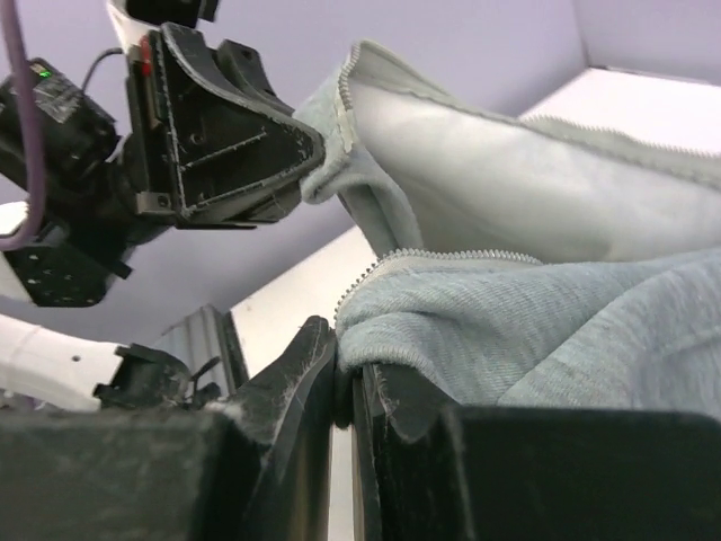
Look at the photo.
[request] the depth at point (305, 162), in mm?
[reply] approximately 199 mm
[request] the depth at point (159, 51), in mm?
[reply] approximately 238 mm
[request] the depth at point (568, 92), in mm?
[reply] approximately 778 mm
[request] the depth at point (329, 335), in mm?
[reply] approximately 128 mm
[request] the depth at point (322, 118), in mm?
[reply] approximately 208 mm
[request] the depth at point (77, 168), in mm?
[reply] approximately 286 mm
